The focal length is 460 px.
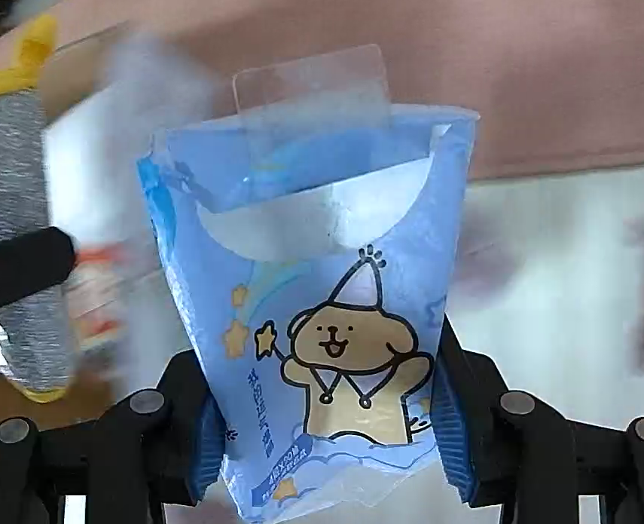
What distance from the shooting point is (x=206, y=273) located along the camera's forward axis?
8.7 cm

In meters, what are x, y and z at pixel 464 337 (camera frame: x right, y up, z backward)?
(0.086, -0.048, -0.274)

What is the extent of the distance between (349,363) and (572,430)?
0.049 metres

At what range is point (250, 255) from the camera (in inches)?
3.50

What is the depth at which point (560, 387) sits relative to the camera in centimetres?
25.5

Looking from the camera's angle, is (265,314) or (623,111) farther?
(623,111)

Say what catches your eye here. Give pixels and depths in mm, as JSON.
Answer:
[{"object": "blue tissue pack", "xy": [327, 286], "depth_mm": 93}]

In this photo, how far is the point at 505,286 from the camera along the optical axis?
26.3 centimetres

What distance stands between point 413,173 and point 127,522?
0.269 ft

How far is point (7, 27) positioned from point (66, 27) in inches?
65.64

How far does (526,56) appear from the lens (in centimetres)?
24.6

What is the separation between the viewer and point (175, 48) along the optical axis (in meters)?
0.327

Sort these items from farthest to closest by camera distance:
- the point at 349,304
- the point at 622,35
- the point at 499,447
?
the point at 622,35, the point at 349,304, the point at 499,447

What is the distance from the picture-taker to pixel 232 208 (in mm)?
86

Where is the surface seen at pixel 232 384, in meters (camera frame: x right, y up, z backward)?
(-0.018, -0.026, -0.093)

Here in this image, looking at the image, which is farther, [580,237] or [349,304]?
[580,237]

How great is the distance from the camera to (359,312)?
96mm

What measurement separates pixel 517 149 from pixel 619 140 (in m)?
0.067
